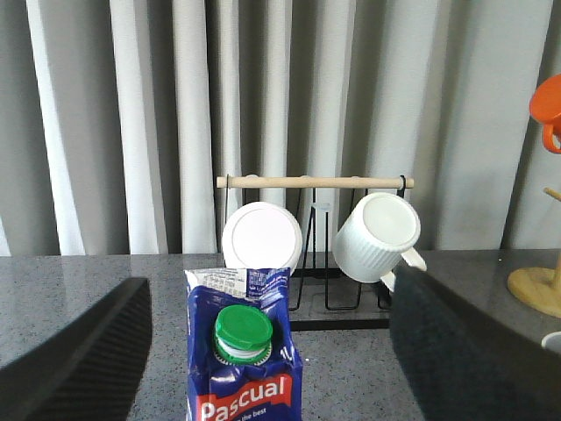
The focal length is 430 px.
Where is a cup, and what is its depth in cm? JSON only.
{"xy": [379, 234], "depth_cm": 47.6}
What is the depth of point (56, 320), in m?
0.539
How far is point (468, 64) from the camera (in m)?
0.650
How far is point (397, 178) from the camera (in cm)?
54.4
